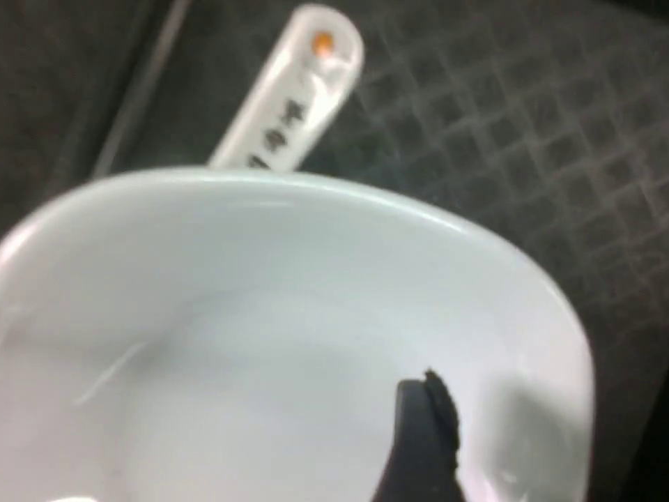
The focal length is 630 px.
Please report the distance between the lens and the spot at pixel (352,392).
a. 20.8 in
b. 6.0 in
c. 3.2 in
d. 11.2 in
b
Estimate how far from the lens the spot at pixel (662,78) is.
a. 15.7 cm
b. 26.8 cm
a
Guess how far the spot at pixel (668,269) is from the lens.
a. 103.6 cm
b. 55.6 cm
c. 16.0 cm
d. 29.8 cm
c
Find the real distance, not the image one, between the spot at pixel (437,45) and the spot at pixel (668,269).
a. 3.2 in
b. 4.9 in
a
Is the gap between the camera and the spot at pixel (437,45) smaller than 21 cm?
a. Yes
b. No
a
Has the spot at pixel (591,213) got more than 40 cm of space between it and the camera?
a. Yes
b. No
b
